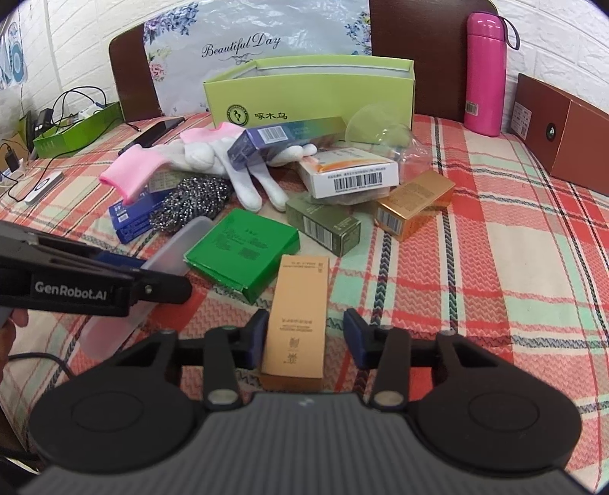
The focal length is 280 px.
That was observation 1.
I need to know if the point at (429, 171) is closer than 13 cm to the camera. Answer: nope
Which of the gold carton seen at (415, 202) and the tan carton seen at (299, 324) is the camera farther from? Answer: the gold carton
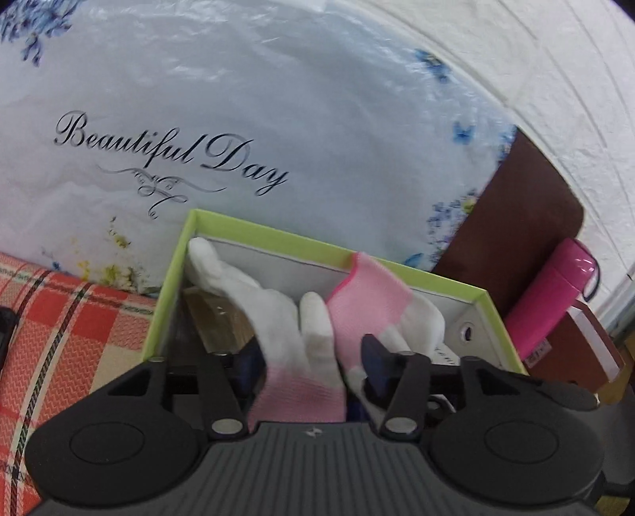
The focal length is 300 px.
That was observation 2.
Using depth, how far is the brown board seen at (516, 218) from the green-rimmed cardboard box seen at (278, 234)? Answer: approx. 22.6 cm
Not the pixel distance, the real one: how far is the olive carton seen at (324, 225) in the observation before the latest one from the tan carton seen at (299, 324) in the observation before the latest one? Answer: approx. 9.0 cm
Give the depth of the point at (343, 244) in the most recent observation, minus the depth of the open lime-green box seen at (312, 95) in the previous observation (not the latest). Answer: -7.8 cm
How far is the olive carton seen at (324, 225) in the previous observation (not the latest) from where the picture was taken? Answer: approx. 20.0 cm
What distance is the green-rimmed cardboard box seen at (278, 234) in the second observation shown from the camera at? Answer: approx. 20.0 cm
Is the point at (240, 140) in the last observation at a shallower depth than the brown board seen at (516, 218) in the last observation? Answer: yep
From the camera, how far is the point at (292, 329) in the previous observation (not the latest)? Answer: approx. 12.6 cm
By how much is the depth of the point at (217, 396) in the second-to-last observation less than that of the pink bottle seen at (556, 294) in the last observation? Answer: 19.9 cm
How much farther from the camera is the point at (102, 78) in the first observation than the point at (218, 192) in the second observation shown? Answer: 36.4 cm
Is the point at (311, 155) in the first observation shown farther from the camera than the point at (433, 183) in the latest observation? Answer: yep
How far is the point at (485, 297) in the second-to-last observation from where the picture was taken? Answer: approx. 16.6 cm
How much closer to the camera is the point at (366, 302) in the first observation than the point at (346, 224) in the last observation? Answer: 4.1 cm
